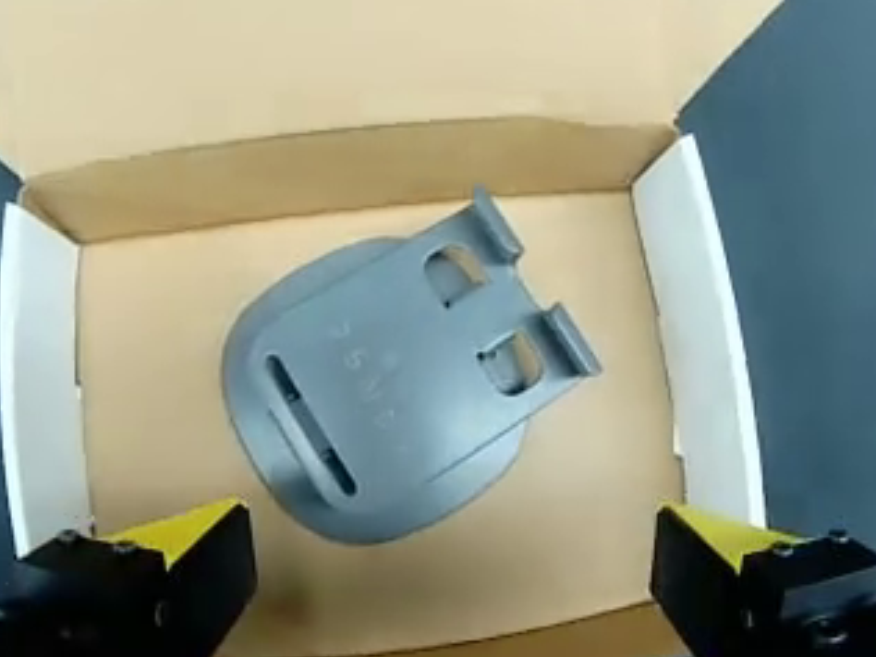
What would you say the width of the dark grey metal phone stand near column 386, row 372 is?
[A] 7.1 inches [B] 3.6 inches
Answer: B
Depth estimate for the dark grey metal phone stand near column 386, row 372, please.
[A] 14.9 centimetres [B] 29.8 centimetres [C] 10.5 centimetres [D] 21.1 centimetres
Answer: A
